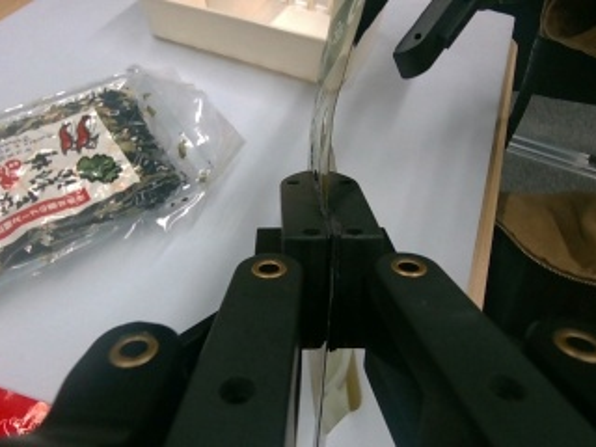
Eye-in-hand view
The camera is separated from the point at (17, 120) by 0.32 metres.
Comparing the point at (522, 164) with the point at (349, 425), the object at greater depth is the point at (522, 164).
Between the point at (88, 321) and the point at (216, 75), the distance is 0.25 metres.
Relative to the camera, the point at (582, 259) is deeper than the point at (88, 321) by 0.09 metres.
When the point at (216, 75) and the point at (583, 168) are compared by distance to the camera, the closer is the point at (216, 75).
Measured point to point, the point at (522, 164) and the point at (349, 425) are 1.38 metres apart.
